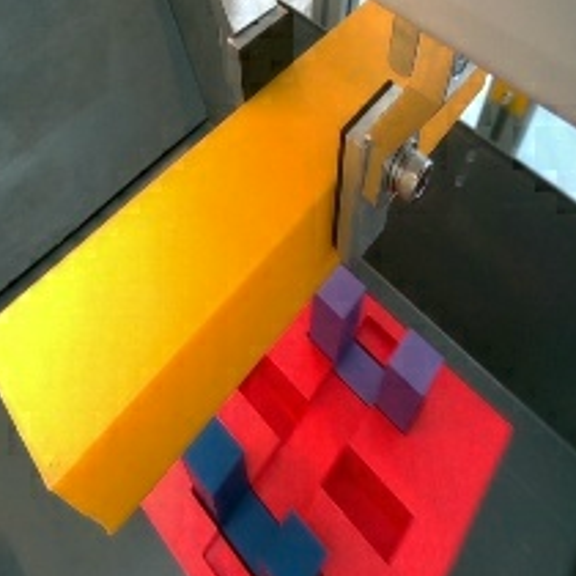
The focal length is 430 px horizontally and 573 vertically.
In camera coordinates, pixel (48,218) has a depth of 48 centimetres.
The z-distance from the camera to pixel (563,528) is 37 centimetres.
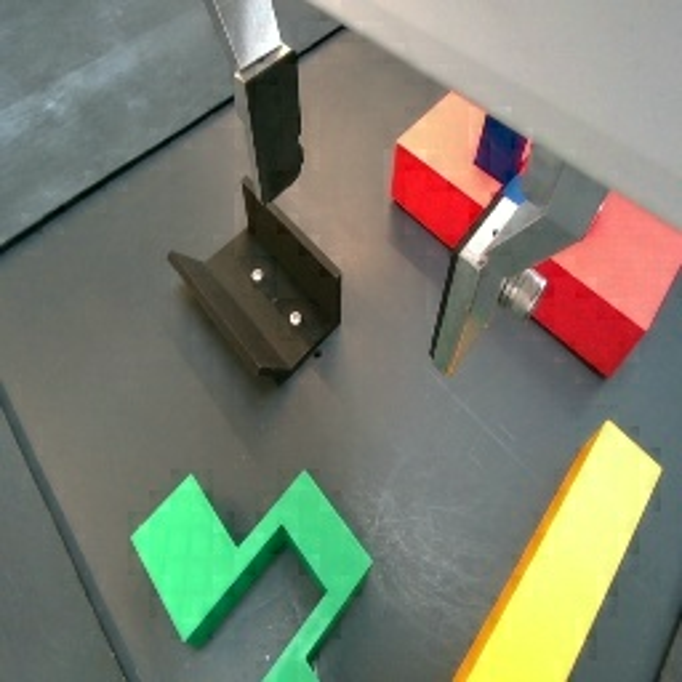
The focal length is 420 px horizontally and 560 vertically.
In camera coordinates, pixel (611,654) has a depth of 25 centimetres.
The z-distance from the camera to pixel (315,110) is 49 centimetres.
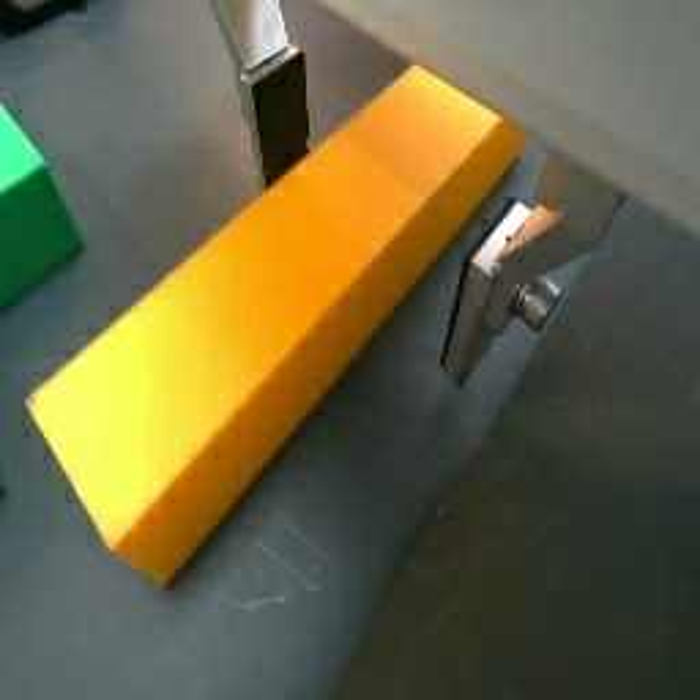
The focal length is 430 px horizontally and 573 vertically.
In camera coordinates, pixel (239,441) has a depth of 11 centimetres.
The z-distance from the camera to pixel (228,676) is 11 centimetres.
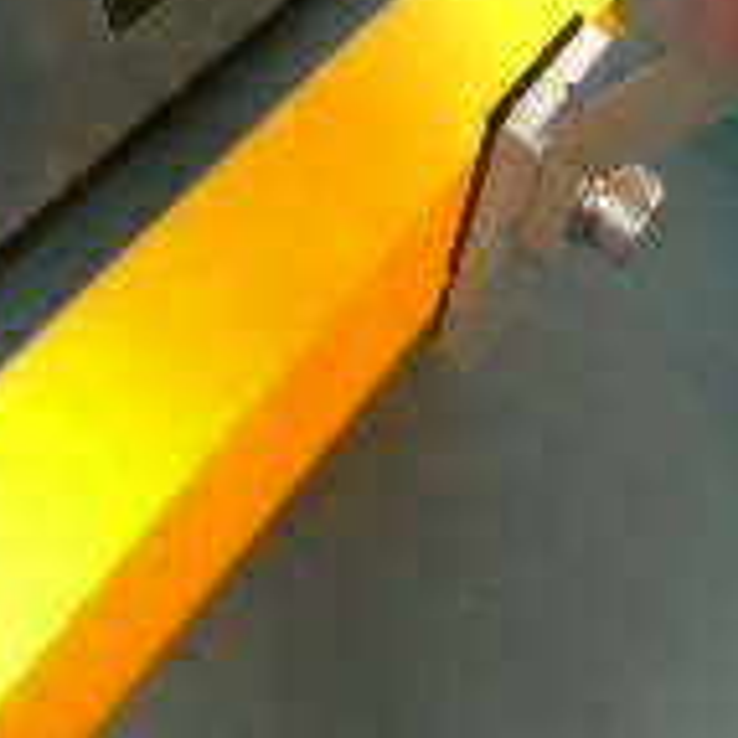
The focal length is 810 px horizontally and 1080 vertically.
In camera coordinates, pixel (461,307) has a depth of 13 centimetres.
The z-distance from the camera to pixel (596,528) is 18 centimetres.
